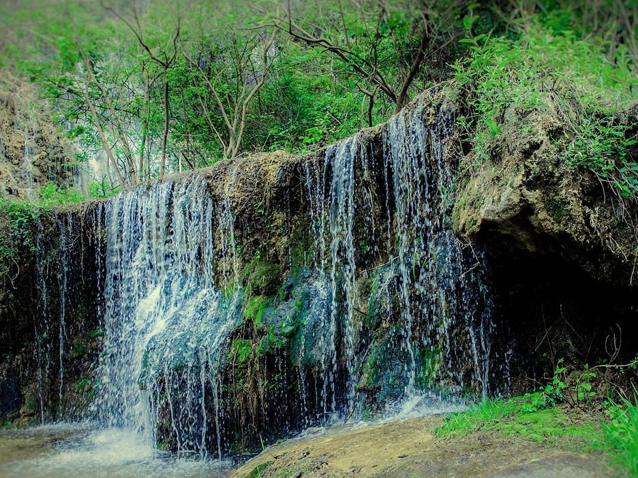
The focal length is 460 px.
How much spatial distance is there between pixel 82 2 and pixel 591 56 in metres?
9.19

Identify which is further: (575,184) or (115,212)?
(115,212)

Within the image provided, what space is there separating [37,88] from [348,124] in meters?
9.28

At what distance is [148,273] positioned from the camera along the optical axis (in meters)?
8.30

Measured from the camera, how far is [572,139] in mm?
4154

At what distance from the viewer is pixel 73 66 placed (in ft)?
33.1

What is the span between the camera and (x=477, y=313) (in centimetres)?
543

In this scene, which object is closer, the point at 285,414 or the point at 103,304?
the point at 285,414

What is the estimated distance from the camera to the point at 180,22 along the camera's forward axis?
942cm

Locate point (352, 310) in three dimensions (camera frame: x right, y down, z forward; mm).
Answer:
(458, 991, 6328)

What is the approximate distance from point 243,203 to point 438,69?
4.35 metres

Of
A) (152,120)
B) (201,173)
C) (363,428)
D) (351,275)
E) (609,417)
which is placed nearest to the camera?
(609,417)

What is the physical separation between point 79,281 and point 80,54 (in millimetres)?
4768

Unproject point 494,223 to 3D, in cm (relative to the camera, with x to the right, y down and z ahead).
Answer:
(165, -14, 428)

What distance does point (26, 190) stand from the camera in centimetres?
1381

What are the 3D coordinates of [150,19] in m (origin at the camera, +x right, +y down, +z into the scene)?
(-3.54, -4.64, 9.77)

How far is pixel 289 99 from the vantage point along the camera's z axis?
11415 mm

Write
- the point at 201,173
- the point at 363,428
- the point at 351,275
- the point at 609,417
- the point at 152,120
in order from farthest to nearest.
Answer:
1. the point at 152,120
2. the point at 201,173
3. the point at 351,275
4. the point at 363,428
5. the point at 609,417

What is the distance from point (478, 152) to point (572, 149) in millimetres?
923

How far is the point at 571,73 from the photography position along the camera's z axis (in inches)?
187

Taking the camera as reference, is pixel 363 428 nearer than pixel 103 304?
Yes

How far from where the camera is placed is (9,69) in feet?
44.0

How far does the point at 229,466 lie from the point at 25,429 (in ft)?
14.5
